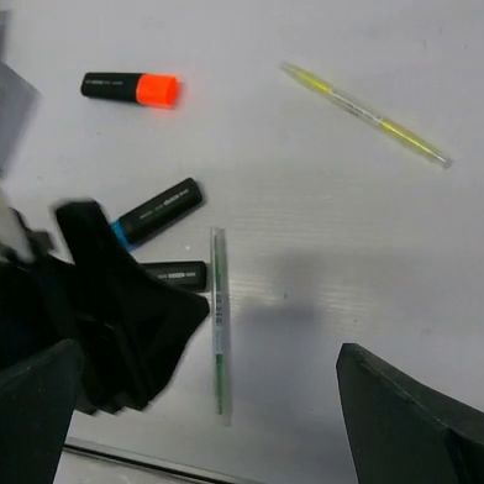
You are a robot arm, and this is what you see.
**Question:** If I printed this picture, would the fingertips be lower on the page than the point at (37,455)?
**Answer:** no

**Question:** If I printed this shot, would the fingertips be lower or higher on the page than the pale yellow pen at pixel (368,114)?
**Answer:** lower

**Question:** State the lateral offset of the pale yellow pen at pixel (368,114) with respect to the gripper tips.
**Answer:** right 10.7 cm

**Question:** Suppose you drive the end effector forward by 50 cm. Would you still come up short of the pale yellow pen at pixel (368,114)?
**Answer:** no

